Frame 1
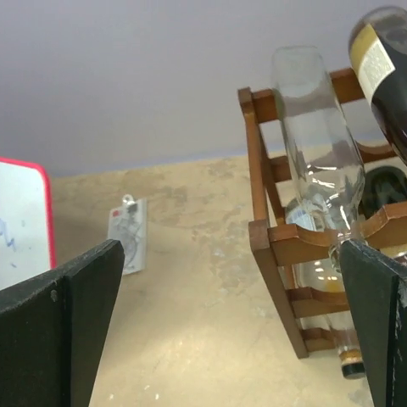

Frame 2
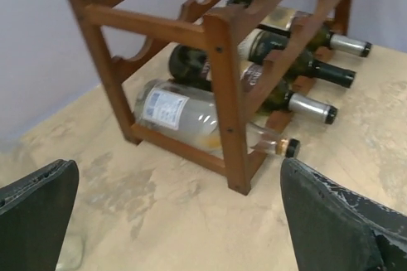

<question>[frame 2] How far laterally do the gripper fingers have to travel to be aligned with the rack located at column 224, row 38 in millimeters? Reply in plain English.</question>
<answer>Around 34mm right.</answer>
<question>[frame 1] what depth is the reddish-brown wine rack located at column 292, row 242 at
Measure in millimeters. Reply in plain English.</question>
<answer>Close to 293mm.</answer>
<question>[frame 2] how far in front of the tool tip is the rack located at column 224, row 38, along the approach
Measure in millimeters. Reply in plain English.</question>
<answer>About 190mm along the axis.</answer>
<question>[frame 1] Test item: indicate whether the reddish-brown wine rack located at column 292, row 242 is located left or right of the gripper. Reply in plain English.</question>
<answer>Right, as far as I can tell.</answer>
